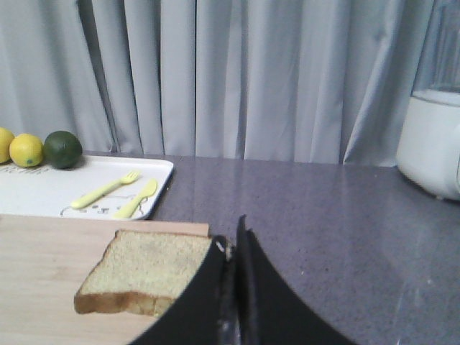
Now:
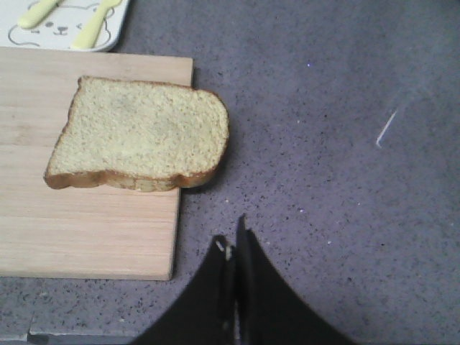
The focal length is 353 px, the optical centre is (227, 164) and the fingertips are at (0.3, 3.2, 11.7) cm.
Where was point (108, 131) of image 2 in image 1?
[135, 264]
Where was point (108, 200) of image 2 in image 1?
[127, 323]
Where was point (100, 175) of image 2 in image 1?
[124, 298]
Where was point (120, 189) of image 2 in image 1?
[139, 315]
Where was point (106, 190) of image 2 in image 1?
[126, 316]
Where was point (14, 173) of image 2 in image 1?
[46, 301]
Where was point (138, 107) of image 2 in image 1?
[162, 249]
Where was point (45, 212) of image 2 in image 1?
[67, 331]
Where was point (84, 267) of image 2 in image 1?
out of view
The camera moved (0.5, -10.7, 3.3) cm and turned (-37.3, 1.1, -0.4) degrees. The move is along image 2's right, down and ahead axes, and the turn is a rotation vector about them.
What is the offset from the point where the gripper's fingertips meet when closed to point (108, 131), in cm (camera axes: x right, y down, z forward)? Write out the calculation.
In image 1: (135, 264)
Lens distortion: small
Without the rotation = (135, 264) rotated by (37.3, -1.1, 0.4) degrees = (124, 24)
Shift in y = 24 − 131 = -107 px
Pixels from centre = 24 − 164 = -140 px
Depth = (focal length × move down − pixels from centre × move ahead) ÷ shift = (353 × (-10.7) − (-140) × 3.3) ÷ (-107) = (-3777.1 − (-462)) ÷ (-107) = -3315.1 ÷ (-107) = 31.0 cm
Right of the camera = (x − centre x) × depth ÷ focal length = (108 − 227) × 31.0 ÷ 353 = -10.5 cm
Down from the camera = (y − centre y) × depth ÷ focal length = (131 − 164) × 31.0 ÷ 353 = -2.9 cm
From the fingertips = (right, down, depth) − fingertips = (-10.5, -2.9, 31.0) − (0.3, 3.2, 11.7) = (-10.8, -6.1, 19.3) cm
Is that point where the fingertips would close? no
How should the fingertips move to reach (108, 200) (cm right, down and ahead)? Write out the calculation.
In image 1: (127, 323)
Lens distortion: small
Without the rotation = (127, 323) rotated by (37.3, -1.1, 0.4) degrees = (126, 82)
Shift in y = 82 − 200 = -118 px
Pixels from centre = 82 − 164 = -82 px
Depth = (focal length × move down − pixels from centre × move ahead) ÷ shift = (353 × (-10.7) − (-82) × 3.3) ÷ (-118) = (-3777.1 − (-270.6)) ÷ (-118) = -3506.5 ÷ (-118) = 29.7 cm
Right of the camera = (x − centre x) × depth ÷ focal length = (108 − 227) × 29.7 ÷ 353 = -10.0 cm
Down from the camera = (y − centre y) × depth ÷ focal length = (200 − 164) × 29.7 ÷ 353 = 3.0 cm
From the fingertips = (right, down, depth) − fingertips = (-10.0, 3.0, 29.7) − (0.3, 3.2, 11.7) = (-10.3, -0.2, 18.0) cm
Is that point where the fingertips would close? no
